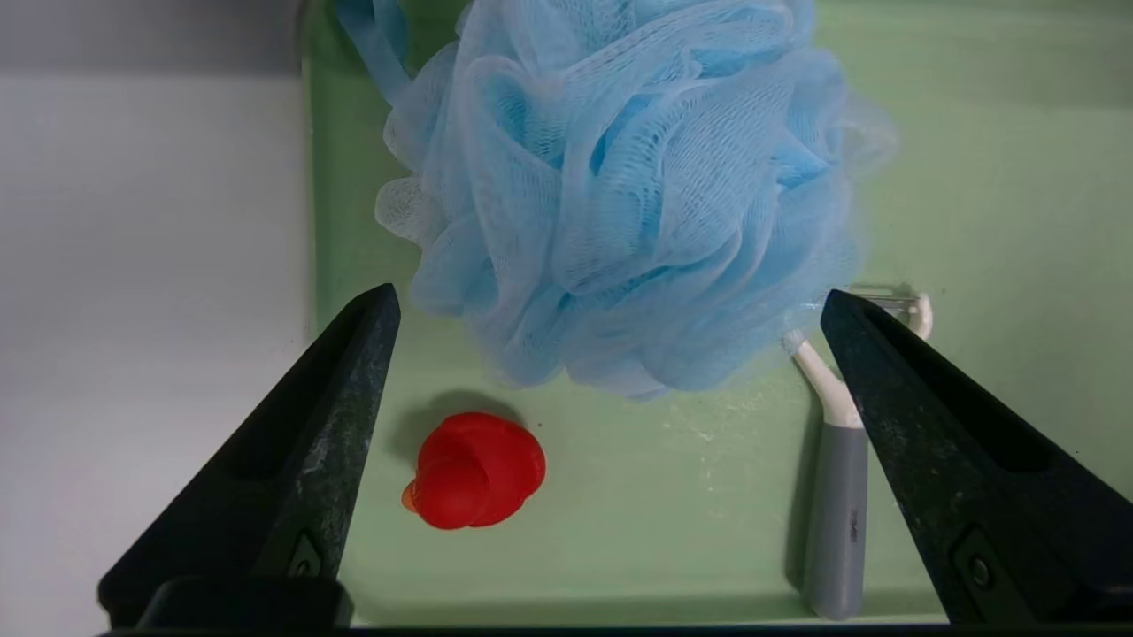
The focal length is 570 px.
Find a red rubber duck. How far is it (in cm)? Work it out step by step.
Position in the image: (481, 463)
Edge pixels: (456, 528), (500, 417)
Span in pixels = sqrt((500 - 456)^2 + (528 - 417)^2) = 119 px
True span: about 4.3 cm
Depth = focal length * true span / span in pixels = 570 * 4.3 / 119 = 20.6 cm
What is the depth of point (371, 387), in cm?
10.5
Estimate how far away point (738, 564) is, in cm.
25.4
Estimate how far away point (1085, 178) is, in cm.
24.7
